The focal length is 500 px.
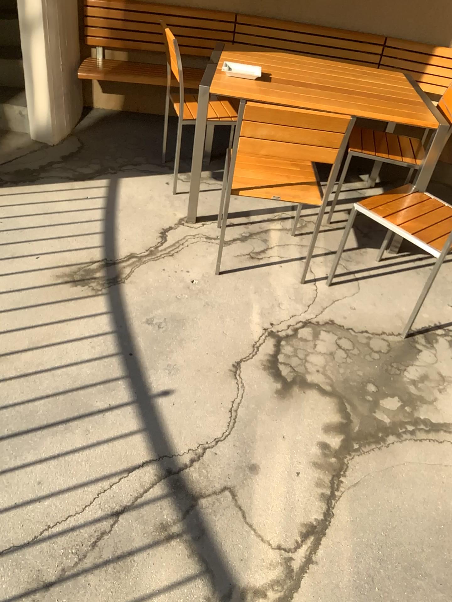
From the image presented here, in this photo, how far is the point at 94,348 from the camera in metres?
2.00

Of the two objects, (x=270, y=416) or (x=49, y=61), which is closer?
(x=270, y=416)

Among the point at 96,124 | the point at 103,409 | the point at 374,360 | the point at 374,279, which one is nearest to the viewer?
the point at 103,409

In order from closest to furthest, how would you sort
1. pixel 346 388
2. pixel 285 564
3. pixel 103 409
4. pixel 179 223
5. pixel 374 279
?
pixel 285 564 → pixel 103 409 → pixel 346 388 → pixel 374 279 → pixel 179 223

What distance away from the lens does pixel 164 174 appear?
10.7ft

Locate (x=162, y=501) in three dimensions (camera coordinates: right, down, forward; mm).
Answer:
(-197, 617, 1541)

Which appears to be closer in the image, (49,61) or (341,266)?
(341,266)

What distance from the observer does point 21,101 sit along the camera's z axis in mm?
3656

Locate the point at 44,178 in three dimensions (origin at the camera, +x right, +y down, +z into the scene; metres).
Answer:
(-1.09, -0.72, 3.01)

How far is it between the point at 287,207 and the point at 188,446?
1.87 m

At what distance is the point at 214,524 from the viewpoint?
150 centimetres

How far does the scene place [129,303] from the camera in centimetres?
223

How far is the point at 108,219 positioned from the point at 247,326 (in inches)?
42.1

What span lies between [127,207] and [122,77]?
4.31 feet

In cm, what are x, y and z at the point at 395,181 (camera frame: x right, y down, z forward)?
(119, -84, 357)

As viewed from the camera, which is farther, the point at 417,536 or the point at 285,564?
the point at 417,536

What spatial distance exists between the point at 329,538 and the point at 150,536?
54 centimetres

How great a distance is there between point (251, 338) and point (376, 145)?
1.66 meters

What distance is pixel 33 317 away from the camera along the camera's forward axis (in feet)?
6.86

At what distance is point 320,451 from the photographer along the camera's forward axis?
1762mm

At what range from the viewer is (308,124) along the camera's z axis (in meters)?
1.98

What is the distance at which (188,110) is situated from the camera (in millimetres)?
2865

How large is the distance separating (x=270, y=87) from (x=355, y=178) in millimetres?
1171
